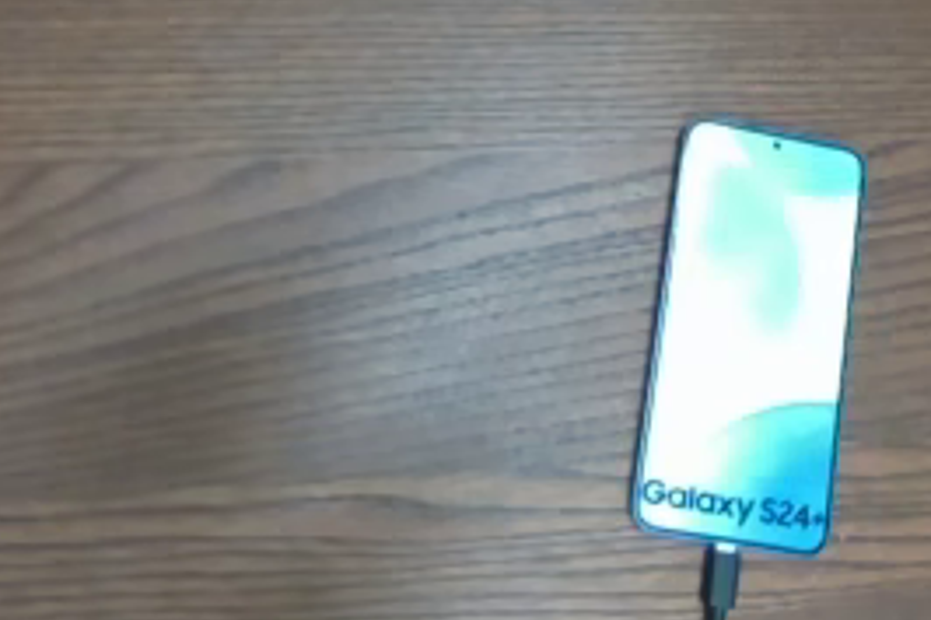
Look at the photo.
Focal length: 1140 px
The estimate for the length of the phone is 15.7 cm.
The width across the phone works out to 7.6 cm.
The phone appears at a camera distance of 44.6 cm.
